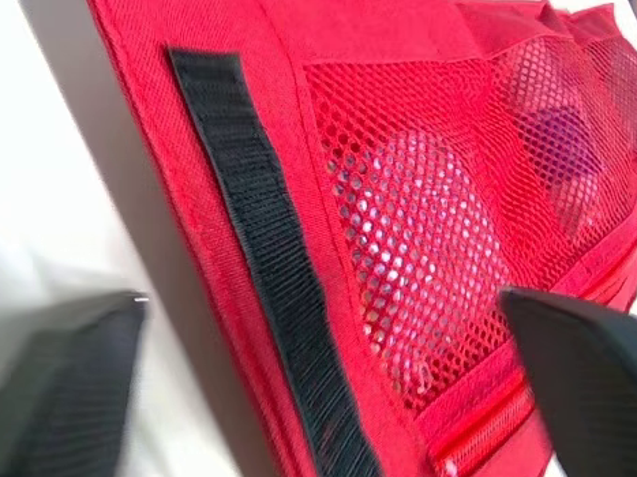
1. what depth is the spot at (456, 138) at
about 16.9 cm
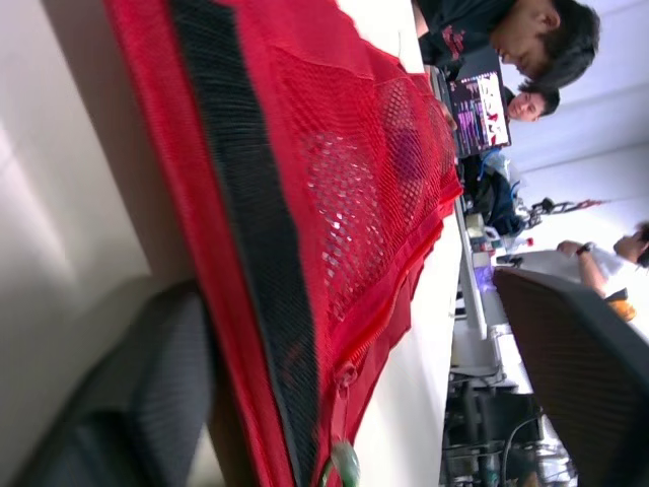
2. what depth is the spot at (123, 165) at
about 8.2 cm
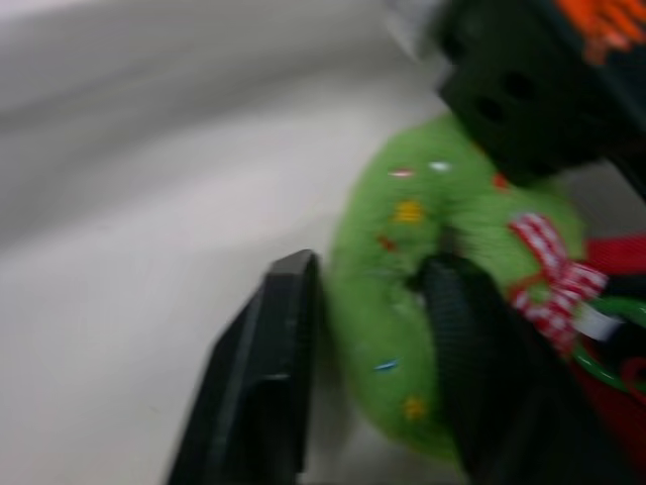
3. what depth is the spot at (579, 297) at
about 8.9 cm
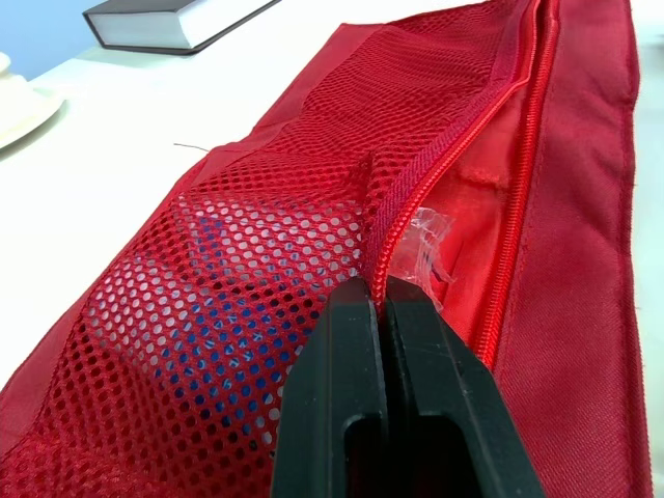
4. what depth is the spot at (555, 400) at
about 9.8 cm
